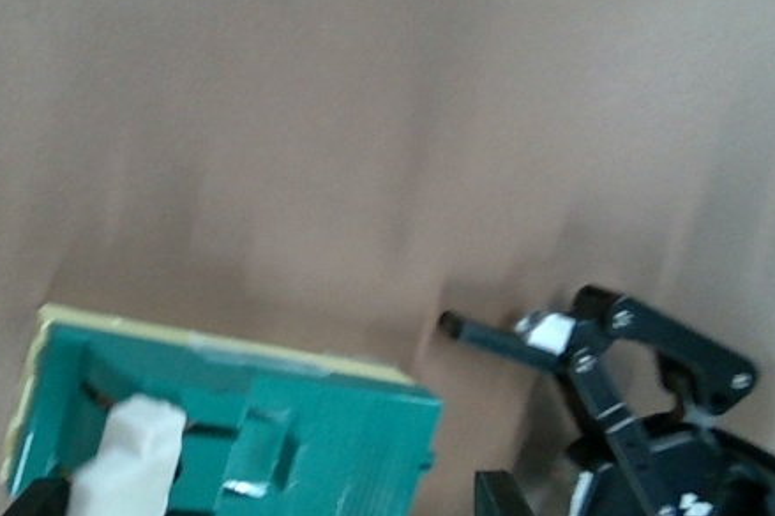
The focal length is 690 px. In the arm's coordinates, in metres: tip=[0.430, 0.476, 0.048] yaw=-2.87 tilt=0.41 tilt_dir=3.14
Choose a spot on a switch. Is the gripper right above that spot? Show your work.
Switch: at (239, 447)
Spot straight below the gripper: (246, 441)
Error right in the picture ≈ -0.001 m
Error up in the picture ≈ -0.002 m
Picture right, in the arm's axes = (cos(yaw), sin(yaw)) = (cos(-2.87), sin(-2.87)) = (-0.963, -0.268)
Picture up, in the arm's axes = (-sin(yaw), cos(yaw)) = (0.268, -0.963)
Move = error right × picture right + error up × picture up = -0.001 × (-0.963, -0.268) + (-0.002) × (0.268, -0.963) = (0.000, 0.002) m
Goal = tip + move = (0.430, 0.476) + (0.000, 0.002) = (0.430, 0.478) m
Length of the move = √(0.000² + 0.002²) = 0.002 m
Lined up (within 0.02 m)? 0.002 < 0.02, so yes
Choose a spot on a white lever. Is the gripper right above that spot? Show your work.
White lever: at (112, 499)
Spot straight below the gripper: (246, 441)
Error right in the picture ≈ -0.038 m
Error up in the picture ≈ 0.015 m (as if seen from straight overhead; perspective puts the point's pixel below the landing spot)
Picture right, in the arm's axes = (cos(yaw), sin(yaw)) = (cos(-2.87), sin(-2.87)) = (-0.963, -0.268)
Picture up, in the arm's axes = (-sin(yaw), cos(yaw)) = (0.268, -0.963)
Move = error right × picture right + error up × picture up = -0.038 × (-0.963, -0.268) + 0.015 × (0.268, -0.963) = (0.041, -0.004) m
Goal = tip + move = (0.430, 0.476) + (0.041, -0.004) = (0.471, 0.472) m
Length of the move = √(0.041² + (-0.004)²) = 0.041 m
Lined up (within 0.02 m)? 0.041 ≥ 0.02, so no
